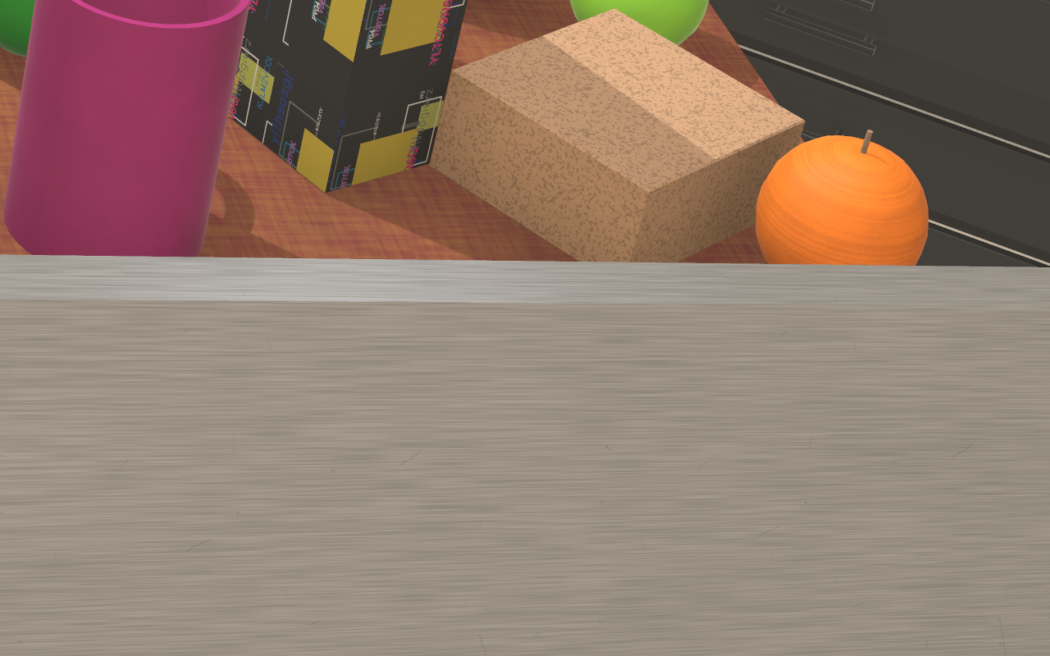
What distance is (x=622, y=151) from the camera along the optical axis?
4.231 feet

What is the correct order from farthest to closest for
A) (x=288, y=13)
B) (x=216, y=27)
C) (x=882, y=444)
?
(x=288, y=13) → (x=216, y=27) → (x=882, y=444)

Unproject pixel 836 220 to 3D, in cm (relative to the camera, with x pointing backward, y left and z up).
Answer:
(-127.9, -12.6, 4.3)

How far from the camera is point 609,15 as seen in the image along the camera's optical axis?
1.388 metres

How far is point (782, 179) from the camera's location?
1.296 metres

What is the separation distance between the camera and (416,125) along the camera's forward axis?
1323 mm

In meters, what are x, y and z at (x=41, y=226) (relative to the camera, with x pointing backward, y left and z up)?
(-1.213, 0.186, 0.039)

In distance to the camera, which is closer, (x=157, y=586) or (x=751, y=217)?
(x=157, y=586)

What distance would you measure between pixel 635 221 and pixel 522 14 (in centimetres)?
23.0

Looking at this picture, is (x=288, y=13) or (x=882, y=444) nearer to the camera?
(x=882, y=444)

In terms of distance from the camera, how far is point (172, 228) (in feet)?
3.992

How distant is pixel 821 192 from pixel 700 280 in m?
0.420

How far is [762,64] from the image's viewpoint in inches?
117.50

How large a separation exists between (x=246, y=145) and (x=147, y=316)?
0.523 m

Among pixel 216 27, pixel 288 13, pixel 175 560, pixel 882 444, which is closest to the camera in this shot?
pixel 175 560

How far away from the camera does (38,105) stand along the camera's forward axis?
1.192 metres

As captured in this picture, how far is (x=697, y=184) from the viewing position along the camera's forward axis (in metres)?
1.299

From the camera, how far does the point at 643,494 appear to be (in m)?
0.896

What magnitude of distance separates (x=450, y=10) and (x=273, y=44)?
0.248 ft

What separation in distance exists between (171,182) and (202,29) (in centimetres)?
6.7

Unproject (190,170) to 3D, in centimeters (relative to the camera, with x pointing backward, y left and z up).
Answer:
(-120.5, 12.8, 6.0)

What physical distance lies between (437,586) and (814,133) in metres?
2.144
